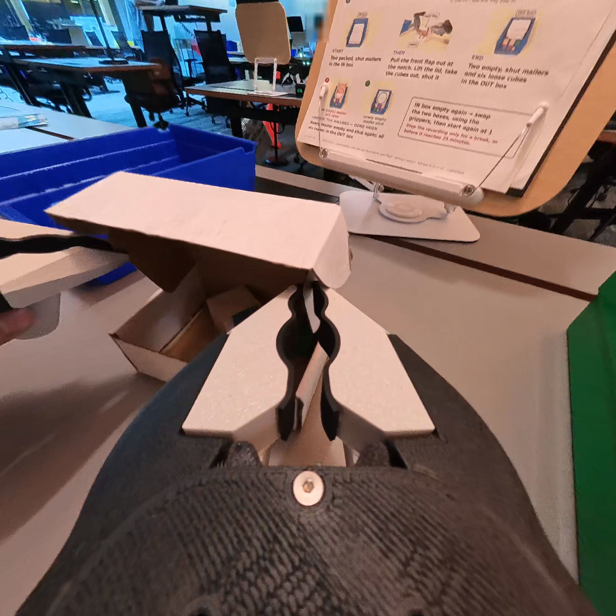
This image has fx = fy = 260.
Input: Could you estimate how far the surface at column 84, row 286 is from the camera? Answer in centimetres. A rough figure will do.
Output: approx. 31 cm
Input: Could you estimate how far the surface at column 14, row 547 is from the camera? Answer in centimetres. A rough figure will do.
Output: approx. 15 cm
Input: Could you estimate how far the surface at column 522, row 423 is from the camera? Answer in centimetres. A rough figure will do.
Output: approx. 21 cm
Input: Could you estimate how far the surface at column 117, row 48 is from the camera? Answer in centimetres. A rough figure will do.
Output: approx. 454 cm
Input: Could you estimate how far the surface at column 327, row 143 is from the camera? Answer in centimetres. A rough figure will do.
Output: approx. 36 cm
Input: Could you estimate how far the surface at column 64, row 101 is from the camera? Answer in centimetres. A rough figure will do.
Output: approx. 319 cm
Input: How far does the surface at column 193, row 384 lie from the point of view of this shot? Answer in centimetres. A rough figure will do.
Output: approx. 7 cm
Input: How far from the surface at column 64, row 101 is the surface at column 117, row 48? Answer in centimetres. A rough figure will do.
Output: approx. 245 cm
